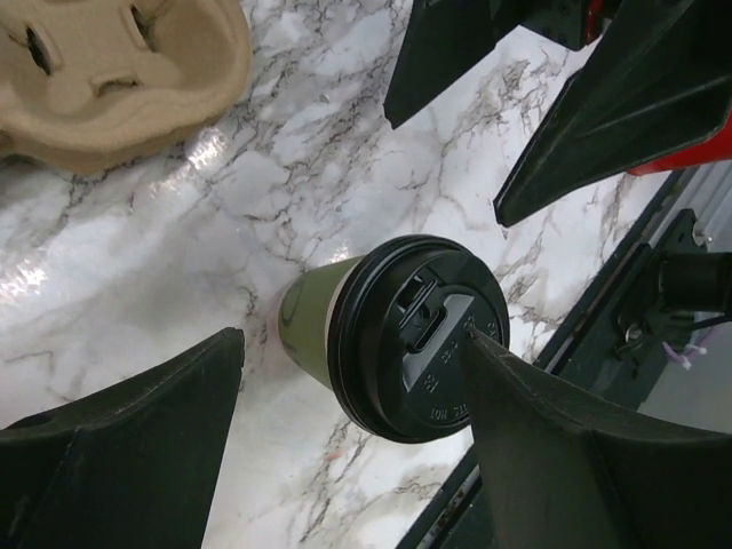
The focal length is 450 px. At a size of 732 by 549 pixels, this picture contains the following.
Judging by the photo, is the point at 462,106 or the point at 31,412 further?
the point at 462,106

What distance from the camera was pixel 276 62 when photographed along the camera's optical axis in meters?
0.270

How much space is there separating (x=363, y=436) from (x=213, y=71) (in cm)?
23.6

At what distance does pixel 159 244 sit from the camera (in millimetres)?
238

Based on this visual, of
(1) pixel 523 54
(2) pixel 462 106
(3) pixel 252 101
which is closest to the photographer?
(3) pixel 252 101

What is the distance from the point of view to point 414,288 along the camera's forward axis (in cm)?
17.0

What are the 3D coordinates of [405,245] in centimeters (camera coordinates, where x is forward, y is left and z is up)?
(18.1, -1.5, 1.4)

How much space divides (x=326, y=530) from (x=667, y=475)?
0.288 metres

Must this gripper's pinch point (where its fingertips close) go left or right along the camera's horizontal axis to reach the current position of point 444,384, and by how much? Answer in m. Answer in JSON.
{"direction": "right", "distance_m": 0.037}

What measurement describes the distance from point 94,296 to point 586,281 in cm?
40.7

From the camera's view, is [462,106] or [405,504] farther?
[462,106]

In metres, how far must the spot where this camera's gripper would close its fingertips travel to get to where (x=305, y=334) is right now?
0.066

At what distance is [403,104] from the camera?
207 mm

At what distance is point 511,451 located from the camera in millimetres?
98

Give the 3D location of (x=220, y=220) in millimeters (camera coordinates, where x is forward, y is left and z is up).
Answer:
(254, 85, 34)

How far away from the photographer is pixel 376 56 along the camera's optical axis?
1.008 ft

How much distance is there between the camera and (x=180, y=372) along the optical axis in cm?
10.2

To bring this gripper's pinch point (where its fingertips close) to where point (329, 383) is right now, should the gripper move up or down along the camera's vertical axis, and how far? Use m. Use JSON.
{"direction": "down", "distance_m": 0.024}

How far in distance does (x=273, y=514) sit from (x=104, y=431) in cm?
23.4

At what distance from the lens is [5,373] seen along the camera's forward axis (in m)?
0.205

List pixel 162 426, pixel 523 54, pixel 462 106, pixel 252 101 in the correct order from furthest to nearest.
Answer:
pixel 523 54 > pixel 462 106 > pixel 252 101 > pixel 162 426

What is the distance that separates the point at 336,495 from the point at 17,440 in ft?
0.888

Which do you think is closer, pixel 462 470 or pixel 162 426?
pixel 162 426

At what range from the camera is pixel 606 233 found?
450 mm

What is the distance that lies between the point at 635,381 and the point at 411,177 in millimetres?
345

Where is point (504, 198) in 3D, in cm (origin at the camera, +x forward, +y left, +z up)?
(15.7, -4.8, 2.9)

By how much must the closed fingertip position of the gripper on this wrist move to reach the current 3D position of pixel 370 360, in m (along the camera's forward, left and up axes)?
(0.014, -0.007, -0.011)
